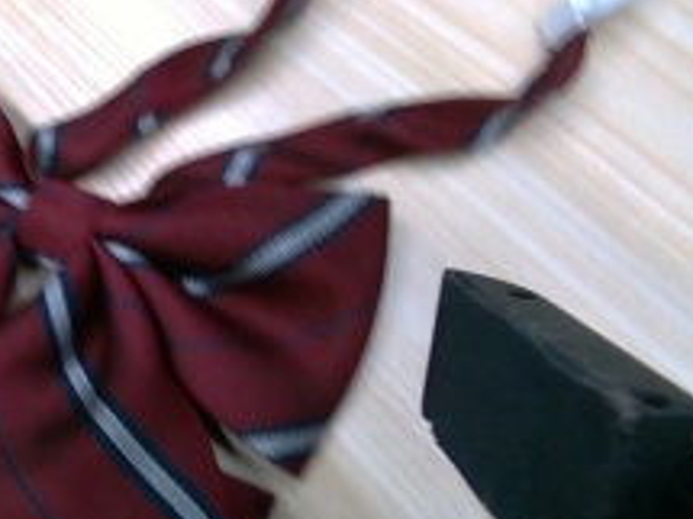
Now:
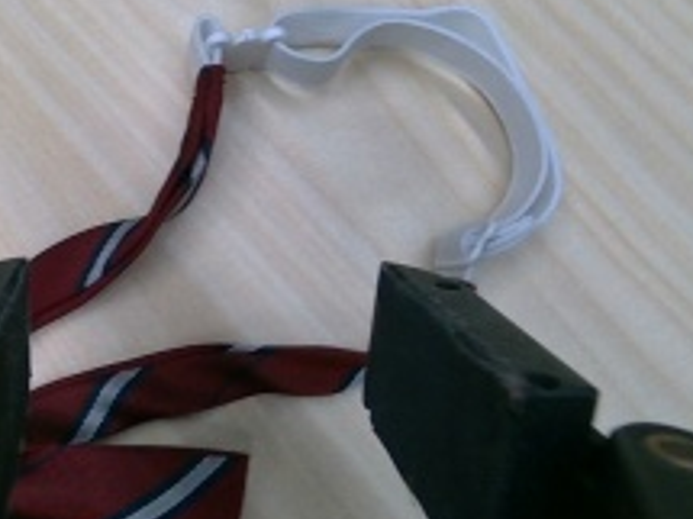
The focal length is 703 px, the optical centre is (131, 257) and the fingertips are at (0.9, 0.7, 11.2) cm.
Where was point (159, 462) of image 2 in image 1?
[304, 198]
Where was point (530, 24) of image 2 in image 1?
out of view
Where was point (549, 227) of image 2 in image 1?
[645, 7]
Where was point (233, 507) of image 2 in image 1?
[382, 245]
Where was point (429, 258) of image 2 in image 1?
[537, 32]
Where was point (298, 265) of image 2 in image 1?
[408, 56]
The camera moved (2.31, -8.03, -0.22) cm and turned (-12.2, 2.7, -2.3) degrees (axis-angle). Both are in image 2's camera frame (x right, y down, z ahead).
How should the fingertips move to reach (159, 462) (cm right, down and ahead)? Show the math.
Same point in image 1: (304, 198)
Lens distortion: small
Without the rotation = (304, 198) rotated by (12.2, -2.7, 2.3) degrees = (281, 50)
Disparity in y = 50 − 462 = -412 px
Pixels from centre = 50 − 257 = -207 px
Depth = (focal length × move down − pixels from centre × move ahead) ÷ disparity = (703 × (-8.03) − (-207) × (-0.22)) ÷ (-412) = (-5645.09 − 45.54) ÷ (-412) = -5690.63 ÷ (-412) = 13.8 cm
Right of the camera = (x − centre x) × depth ÷ focal length = (159 − 131) × 13.8 ÷ 703 = 0.5 cm
Down from the camera = (y − centre y) × depth ÷ focal length = (462 − 257) × 13.8 ÷ 703 = 4.0 cm
Offset = (right, down, depth) − fingertips = (0.5, 4.0, 13.8) − (0.9, 0.7, 11.2) = (-0.4, 3.3, 2.6) cm
Would the fingertips close on that exact spot? no
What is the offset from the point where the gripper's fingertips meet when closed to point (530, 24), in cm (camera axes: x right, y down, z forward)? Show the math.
Same point in image 1: out of view, so can't triangulate
Depth ≈ 16.2 cm
Right of the camera = (x − centre x) × depth ÷ focal length = (530 − 131) × 16.2 ÷ 703 = 9.2 cm
Down from the camera = (y − centre y) × depth ÷ focal length = (24 − 257) × 16.2 ÷ 703 = -5.4 cm
Offset = (right, down, depth) − fingertips = (9.2, -5.4, 16.2) − (0.9, 0.7, 11.2) = (8.3, -6.1, 5.0) cm
Would the fingertips close on that exact spot? no
